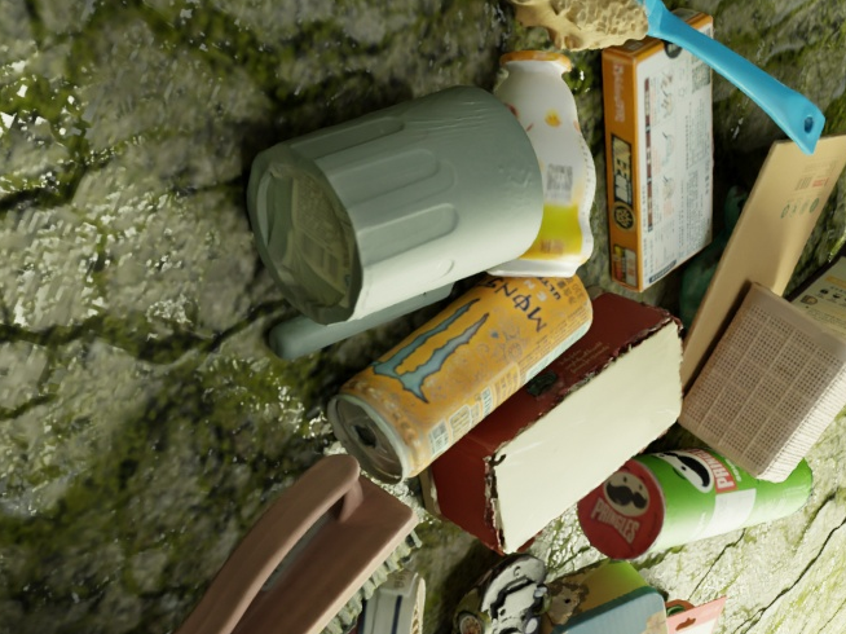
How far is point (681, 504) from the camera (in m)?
0.847
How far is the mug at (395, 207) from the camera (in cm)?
53.5
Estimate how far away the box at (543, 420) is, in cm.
69.5
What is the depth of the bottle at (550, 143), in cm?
59.2
